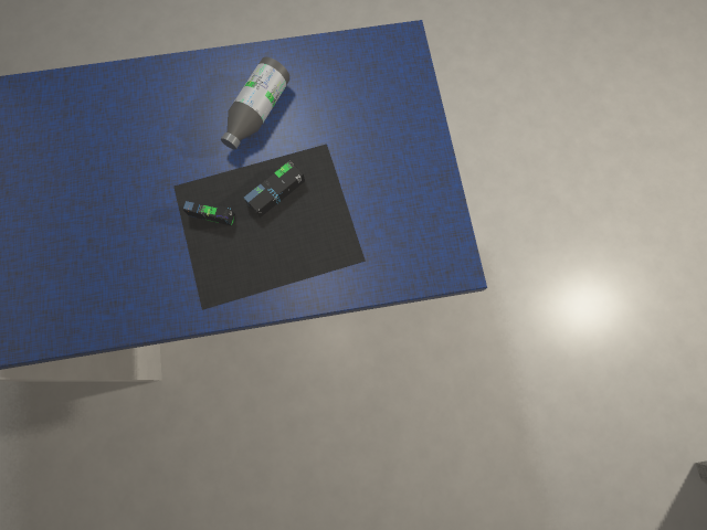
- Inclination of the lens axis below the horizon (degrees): 76
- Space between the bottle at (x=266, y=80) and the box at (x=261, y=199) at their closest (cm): 7.8
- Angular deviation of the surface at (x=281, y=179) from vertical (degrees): 90
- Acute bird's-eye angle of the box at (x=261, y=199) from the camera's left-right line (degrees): 42
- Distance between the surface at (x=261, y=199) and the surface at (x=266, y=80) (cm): 20.8
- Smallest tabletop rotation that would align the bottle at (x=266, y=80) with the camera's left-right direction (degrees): 63
